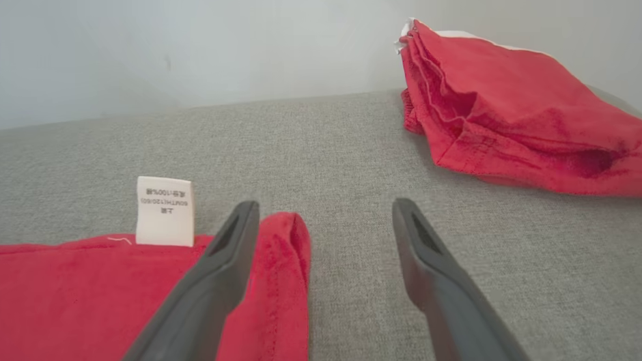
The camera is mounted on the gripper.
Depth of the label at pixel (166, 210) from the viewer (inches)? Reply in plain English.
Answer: The camera is 6.3 inches from the label at pixel (166, 210).
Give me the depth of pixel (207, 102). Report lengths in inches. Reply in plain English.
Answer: I'd estimate 19.0 inches.
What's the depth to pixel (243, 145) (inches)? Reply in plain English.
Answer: I'd say 10.0 inches.
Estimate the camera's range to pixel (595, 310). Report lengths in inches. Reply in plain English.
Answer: Approximately 5.1 inches.
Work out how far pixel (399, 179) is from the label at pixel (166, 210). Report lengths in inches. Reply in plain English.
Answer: About 5.1 inches.
